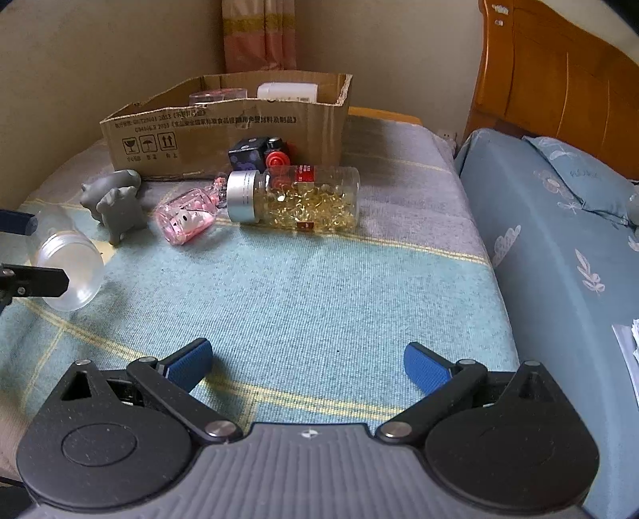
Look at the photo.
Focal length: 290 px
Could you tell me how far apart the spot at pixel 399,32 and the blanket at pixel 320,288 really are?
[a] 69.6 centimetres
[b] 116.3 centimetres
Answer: [b] 116.3 centimetres
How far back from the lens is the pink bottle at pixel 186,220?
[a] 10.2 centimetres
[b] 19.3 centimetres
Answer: [b] 19.3 centimetres
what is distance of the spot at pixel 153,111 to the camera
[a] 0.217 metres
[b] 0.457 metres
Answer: [a] 0.217 metres
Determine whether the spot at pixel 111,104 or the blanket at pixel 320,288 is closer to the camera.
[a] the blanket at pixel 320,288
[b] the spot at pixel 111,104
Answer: [a] the blanket at pixel 320,288
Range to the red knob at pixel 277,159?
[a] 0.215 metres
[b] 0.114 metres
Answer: [a] 0.215 metres
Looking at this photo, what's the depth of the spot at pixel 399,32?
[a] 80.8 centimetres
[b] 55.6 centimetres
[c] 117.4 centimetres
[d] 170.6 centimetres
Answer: [a] 80.8 centimetres
